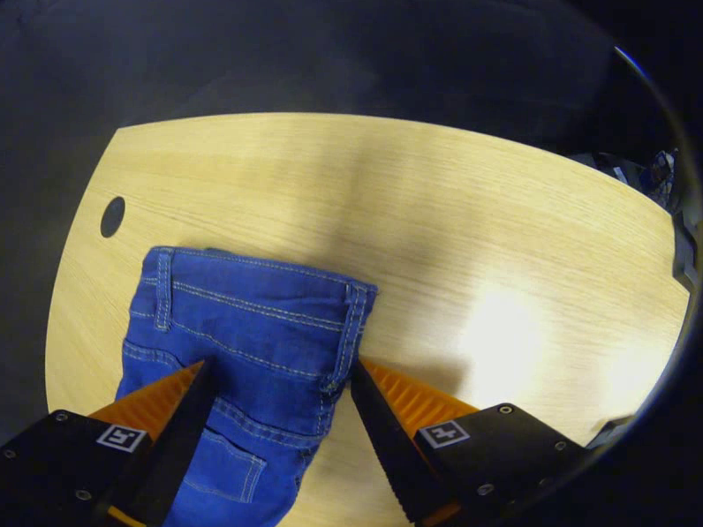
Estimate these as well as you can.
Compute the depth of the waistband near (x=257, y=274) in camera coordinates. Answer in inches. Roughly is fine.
around 6 in
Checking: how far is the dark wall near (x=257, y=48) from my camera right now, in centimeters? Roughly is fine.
around 33 cm
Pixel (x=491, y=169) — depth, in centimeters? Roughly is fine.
around 16 cm
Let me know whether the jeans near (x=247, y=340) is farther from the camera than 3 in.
yes
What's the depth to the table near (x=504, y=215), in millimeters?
around 155 mm
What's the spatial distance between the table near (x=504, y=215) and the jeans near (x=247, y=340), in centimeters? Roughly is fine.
around 17 cm
